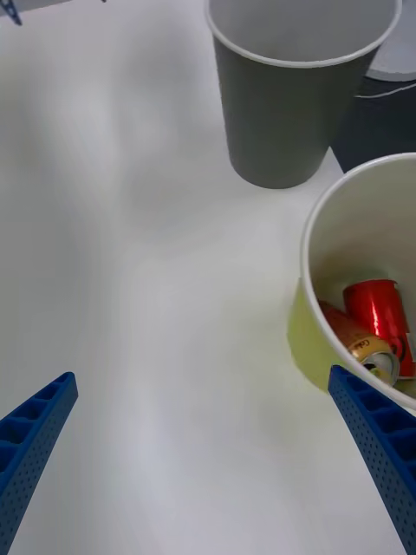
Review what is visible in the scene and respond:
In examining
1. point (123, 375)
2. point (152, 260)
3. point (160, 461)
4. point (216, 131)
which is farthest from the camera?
point (216, 131)

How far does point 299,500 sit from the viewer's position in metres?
0.389

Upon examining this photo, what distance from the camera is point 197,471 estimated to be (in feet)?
1.338

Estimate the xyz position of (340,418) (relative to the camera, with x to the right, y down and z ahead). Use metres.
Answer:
(0.168, 0.171, 0.419)

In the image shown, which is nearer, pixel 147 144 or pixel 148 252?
pixel 148 252

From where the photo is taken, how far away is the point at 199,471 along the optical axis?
1.337 feet

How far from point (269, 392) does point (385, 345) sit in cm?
16.4

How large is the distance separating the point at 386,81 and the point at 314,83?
1.776ft

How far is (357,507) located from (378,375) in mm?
175

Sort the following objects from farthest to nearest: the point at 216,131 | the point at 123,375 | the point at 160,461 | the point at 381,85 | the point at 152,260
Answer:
the point at 381,85 > the point at 216,131 > the point at 152,260 > the point at 123,375 > the point at 160,461

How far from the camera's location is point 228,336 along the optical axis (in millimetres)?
470

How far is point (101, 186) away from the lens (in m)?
0.587

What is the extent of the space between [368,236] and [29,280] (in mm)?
474

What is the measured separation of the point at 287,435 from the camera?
41.7cm

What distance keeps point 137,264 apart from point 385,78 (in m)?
0.684

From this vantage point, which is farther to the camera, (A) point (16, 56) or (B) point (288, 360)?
(A) point (16, 56)

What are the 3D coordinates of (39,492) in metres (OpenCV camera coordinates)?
(-0.199, 0.255, 0.405)

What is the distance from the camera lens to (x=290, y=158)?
18.90 inches

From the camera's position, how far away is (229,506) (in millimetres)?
392

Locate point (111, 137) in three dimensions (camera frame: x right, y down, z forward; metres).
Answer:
(-0.173, -0.266, 0.631)

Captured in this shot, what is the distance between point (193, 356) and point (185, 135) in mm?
402

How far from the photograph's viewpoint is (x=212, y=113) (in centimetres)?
63.7

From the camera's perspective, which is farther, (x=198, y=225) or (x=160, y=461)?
(x=198, y=225)
